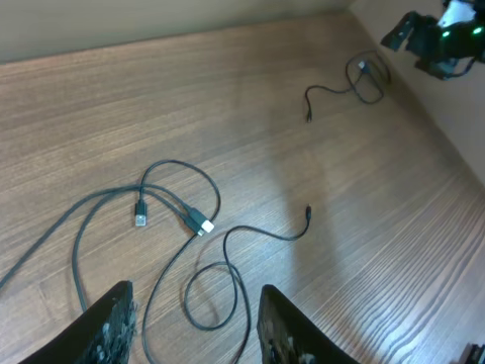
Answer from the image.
Q1. How far must the arm move sideways so the gripper is aligned with the small plug near (140,206) in metres? Roughly is fine.
A1. It's 0.08m left.

Q2. Tell me the along-axis distance from the gripper's tips to the small plug near (140,206). I need it in metres. Roughly is fine.
A2. Around 0.30m to go.

